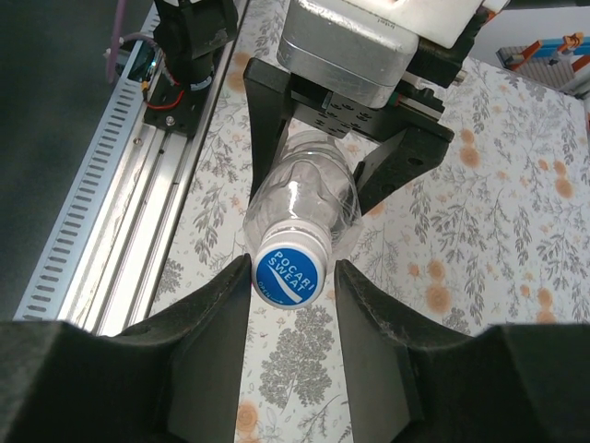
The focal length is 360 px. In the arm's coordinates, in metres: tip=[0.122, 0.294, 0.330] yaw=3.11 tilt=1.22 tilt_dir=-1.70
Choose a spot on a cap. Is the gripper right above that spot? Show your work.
Cap: at (290, 278)
Going straight down, the gripper lands at: (292, 266)
Error right in the picture ≈ -0.003 m
Error up in the picture ≈ -0.006 m
Picture right, in the arm's axes = (cos(yaw), sin(yaw)) = (cos(3.11), sin(3.11)) = (-1.000, 0.032)
Picture up, in the arm's axes = (-sin(yaw), cos(yaw)) = (-0.032, -1.000)
Move = error right × picture right + error up × picture up = -0.003 × (-1.000, 0.032) + (-0.006) × (-0.032, -1.000) = (0.003, 0.006) m
Target = tip + move = (0.122, 0.294) + (0.003, 0.006) = (0.125, 0.300) m
Length of the move = √(0.003² + 0.006²) = 0.007 m
Lined up (within 0.02 m)? 0.007 < 0.02, so yes
